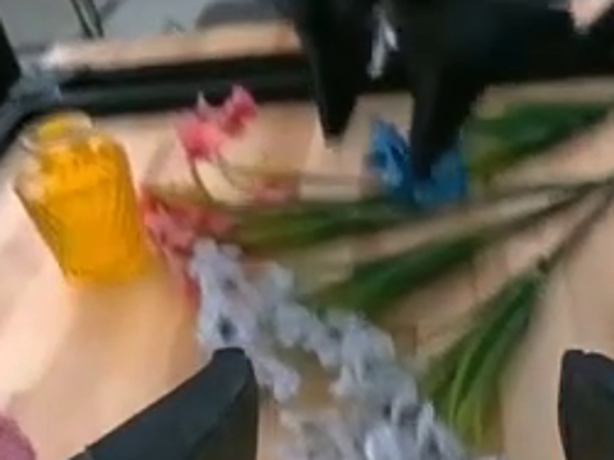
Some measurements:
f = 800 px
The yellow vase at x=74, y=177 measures 6.6 cm across.
